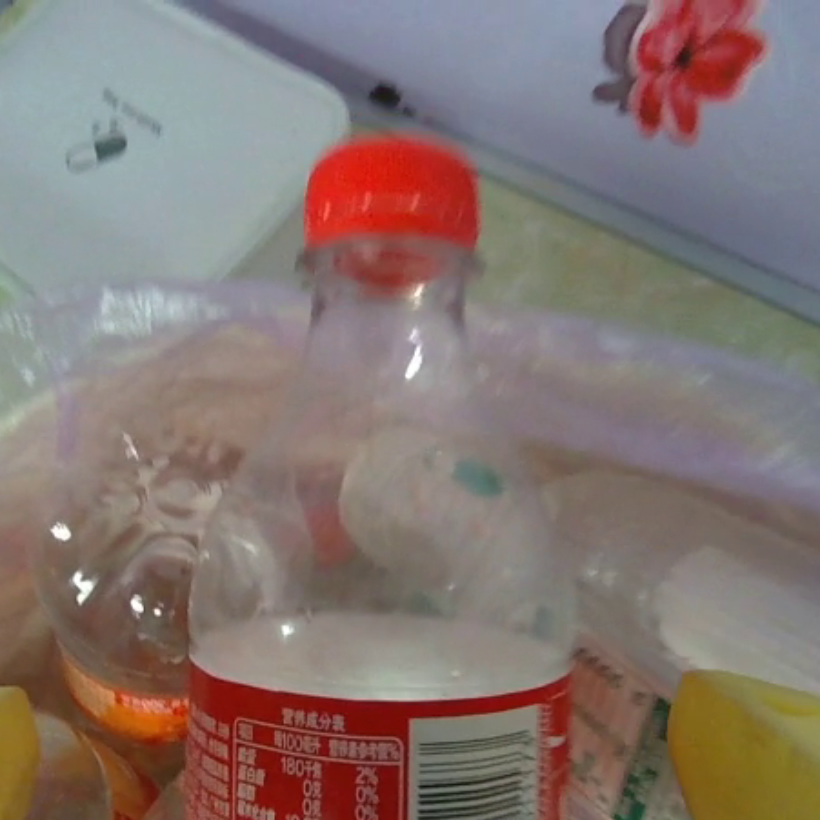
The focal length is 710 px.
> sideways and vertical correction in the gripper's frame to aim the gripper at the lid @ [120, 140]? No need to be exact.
Move the gripper 139 mm to the left and 56 mm up.
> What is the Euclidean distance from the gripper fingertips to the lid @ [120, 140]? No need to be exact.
That's about 439 mm.
